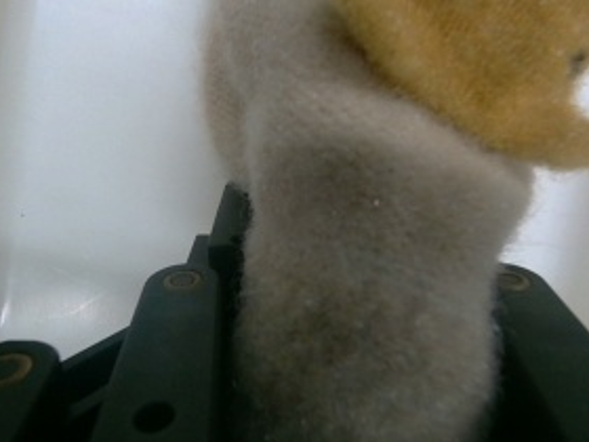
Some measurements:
i need the depth for the point at (438,289)
[A] 17 mm [B] 63 mm [C] 9 mm [D] 33 mm

B

Measure the point at (444,150) to the point at (224,333), straight line.
[A] 312 mm [B] 43 mm [C] 162 mm [D] 84 mm

B

Tell me the distance between the camera and the point at (356,232).
[A] 119 mm [B] 33 mm [C] 226 mm [D] 63 mm

D

What is the Euclidean distance between the point at (409,243) and the point at (438,289)?

8 mm

The point at (444,150) — depth?
[A] 216 mm [B] 63 mm [C] 143 mm [D] 94 mm

B

What distance is the point at (224,333) from the camera at?
[A] 73 mm [B] 27 mm [C] 44 mm [D] 16 mm

A

Can you estimate how far the point at (438,167) is from the point at (356,232)?

14 mm

For this image, determine the depth of the point at (352,310).
[A] 31 mm [B] 64 mm [C] 131 mm [D] 271 mm

B

